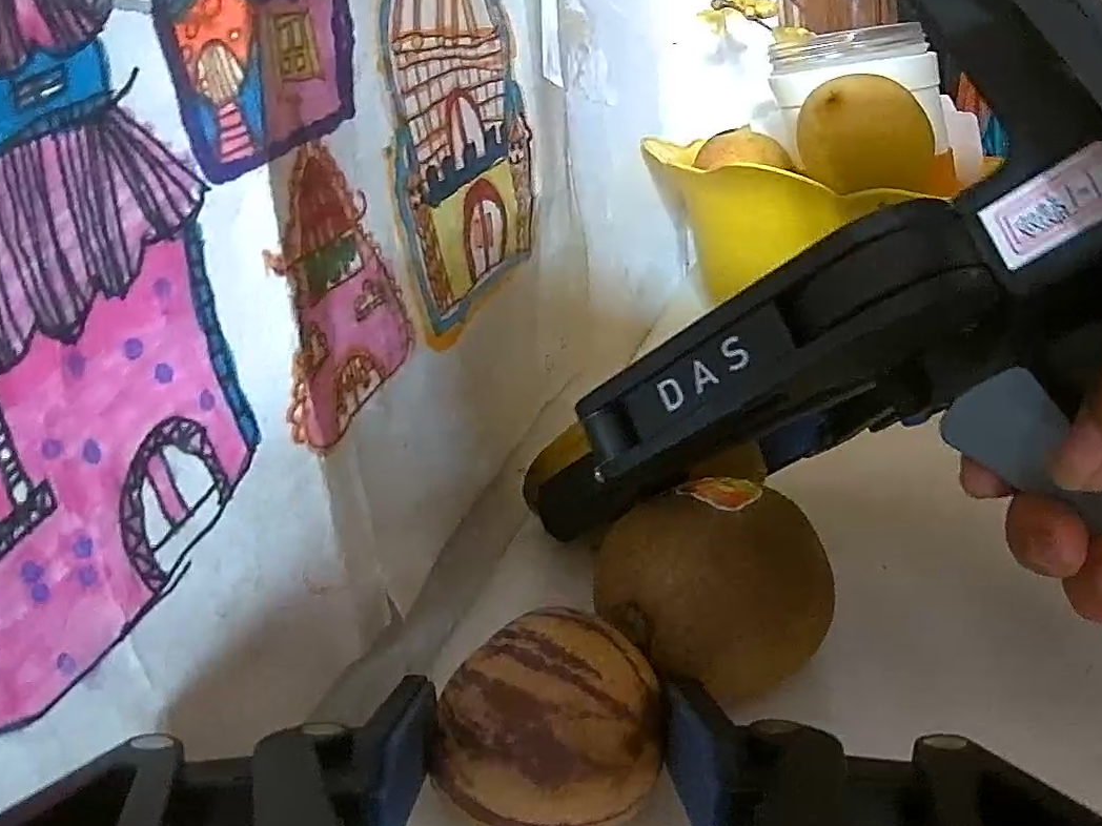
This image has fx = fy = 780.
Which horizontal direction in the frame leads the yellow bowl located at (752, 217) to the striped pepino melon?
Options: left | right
left
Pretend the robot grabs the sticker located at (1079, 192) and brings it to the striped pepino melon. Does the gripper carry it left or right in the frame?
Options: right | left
left
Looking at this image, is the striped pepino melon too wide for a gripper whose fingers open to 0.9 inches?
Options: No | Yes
Yes
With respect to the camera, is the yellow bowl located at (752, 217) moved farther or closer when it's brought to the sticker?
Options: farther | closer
closer
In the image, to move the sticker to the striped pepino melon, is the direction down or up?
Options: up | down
down
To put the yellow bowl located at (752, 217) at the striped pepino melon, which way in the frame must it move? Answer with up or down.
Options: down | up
down
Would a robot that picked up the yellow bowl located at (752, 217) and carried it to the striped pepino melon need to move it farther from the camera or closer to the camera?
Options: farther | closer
closer
